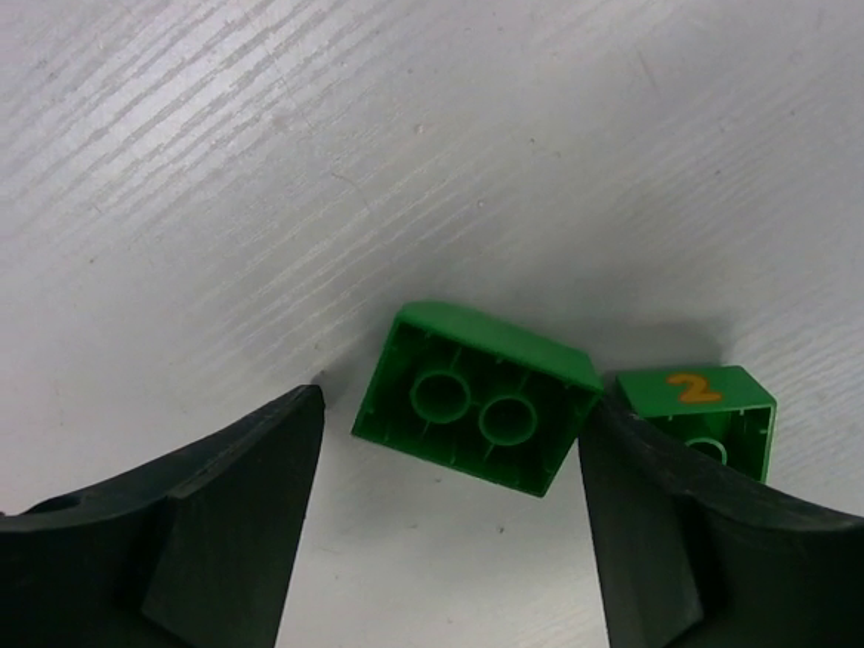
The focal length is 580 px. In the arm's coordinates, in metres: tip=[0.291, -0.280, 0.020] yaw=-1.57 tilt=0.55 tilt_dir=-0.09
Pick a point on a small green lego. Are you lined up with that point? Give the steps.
Small green lego: at (475, 394)
Spot straight below the gripper: (446, 398)
Error right in the image ≈ 0.007 m
Error up in the image ≈ 0.010 m
Image right, in the arm's axes = (cos(yaw), sin(yaw)) = (cos(-1.57), sin(-1.57)) = (0.001, -1.000)
Image up, in the arm's axes = (-sin(yaw), cos(yaw)) = (1.000, 0.001)
Move = error right × image right + error up × image up = 0.007 × (0.001, -1.000) + 0.010 × (1.000, 0.001) = (0.010, -0.007) m
Target = tip + move = (0.291, -0.280) + (0.010, -0.007) = (0.301, -0.287) m
Distance to move = √(0.010² + (-0.007)²) = 0.012 m
Lined up (within 0.02 m)? 0.012 < 0.02, so yes
